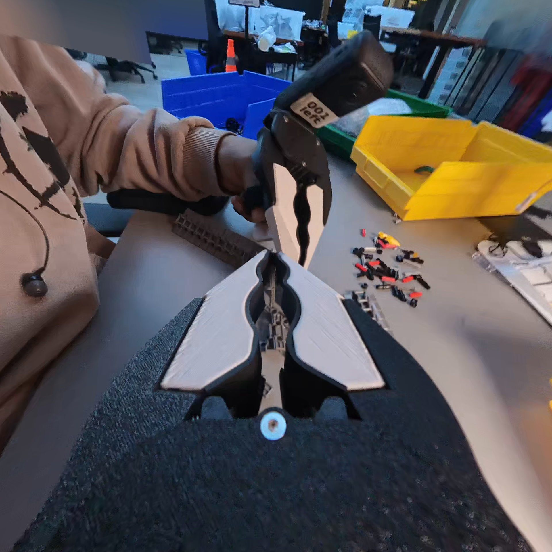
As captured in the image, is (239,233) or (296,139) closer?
(296,139)

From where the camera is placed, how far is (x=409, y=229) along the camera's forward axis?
376 millimetres

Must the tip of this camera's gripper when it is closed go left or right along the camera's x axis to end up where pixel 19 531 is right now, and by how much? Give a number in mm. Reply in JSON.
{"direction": "left", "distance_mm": 145}

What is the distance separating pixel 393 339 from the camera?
0.255 ft

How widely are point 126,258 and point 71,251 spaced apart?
6.5cm

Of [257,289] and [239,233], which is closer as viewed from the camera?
[257,289]

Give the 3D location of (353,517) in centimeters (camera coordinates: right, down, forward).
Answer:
(1.3, 4.1, 4.0)

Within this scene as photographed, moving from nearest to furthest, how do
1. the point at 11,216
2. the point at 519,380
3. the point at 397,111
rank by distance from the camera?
the point at 11,216 → the point at 519,380 → the point at 397,111

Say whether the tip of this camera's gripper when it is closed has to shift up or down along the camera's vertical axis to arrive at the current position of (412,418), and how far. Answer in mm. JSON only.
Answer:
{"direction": "down", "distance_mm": 49}

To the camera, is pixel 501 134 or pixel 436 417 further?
pixel 501 134

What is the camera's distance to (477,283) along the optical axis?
306mm

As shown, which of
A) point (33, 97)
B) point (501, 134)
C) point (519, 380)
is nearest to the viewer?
point (519, 380)

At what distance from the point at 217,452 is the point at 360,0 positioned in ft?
20.15

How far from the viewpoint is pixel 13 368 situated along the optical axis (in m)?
0.17

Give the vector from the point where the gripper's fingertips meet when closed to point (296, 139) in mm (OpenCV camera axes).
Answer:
(19, -114, 65)

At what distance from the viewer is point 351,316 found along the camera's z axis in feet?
0.28

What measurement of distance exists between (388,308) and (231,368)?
9.51 inches

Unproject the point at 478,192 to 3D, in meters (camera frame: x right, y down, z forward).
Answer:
(0.322, -0.133, 0.368)

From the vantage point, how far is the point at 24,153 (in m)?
0.19

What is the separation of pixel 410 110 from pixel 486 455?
0.73 meters

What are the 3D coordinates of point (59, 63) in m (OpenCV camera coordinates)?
(-0.237, -0.232, 0.254)

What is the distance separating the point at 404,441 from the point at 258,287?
6.9 centimetres

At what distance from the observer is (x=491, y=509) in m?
0.04

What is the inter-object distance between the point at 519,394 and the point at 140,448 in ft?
1.00

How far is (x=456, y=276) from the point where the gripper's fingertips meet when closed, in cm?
29.1

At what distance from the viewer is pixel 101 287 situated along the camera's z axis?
0.24 metres

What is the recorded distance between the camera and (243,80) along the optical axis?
0.62m
